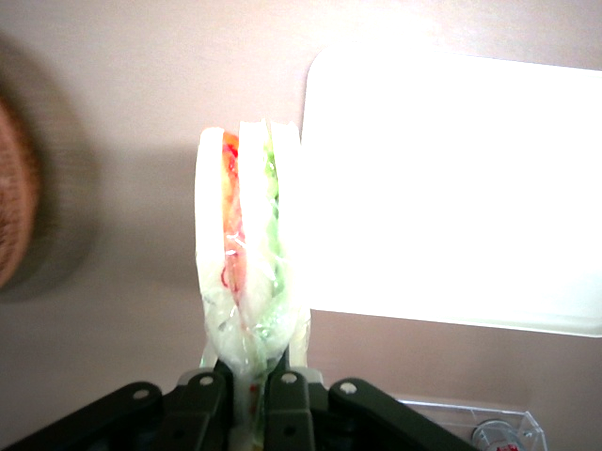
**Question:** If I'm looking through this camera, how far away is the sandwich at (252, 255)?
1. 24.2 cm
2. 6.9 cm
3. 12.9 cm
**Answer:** 3

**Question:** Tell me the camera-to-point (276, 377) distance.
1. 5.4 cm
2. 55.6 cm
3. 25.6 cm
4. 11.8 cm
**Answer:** 4

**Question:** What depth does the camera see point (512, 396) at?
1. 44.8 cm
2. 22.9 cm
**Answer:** 1

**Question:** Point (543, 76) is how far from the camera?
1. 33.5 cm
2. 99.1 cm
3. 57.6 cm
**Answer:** 1

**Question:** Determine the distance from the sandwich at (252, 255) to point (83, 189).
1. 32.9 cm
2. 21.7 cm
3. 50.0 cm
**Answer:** 1

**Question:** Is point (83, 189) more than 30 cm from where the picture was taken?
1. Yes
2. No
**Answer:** 1

